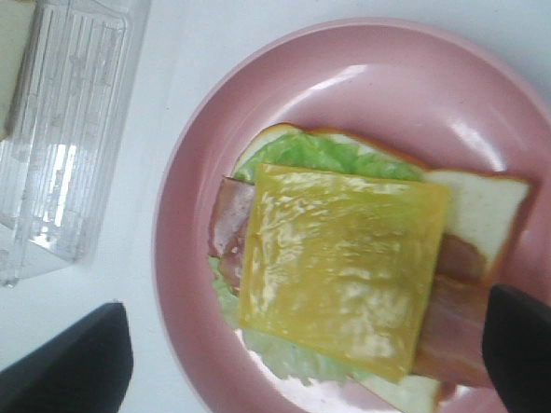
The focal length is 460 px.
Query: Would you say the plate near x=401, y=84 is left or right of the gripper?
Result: right
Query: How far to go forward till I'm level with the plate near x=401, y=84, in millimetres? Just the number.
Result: 120
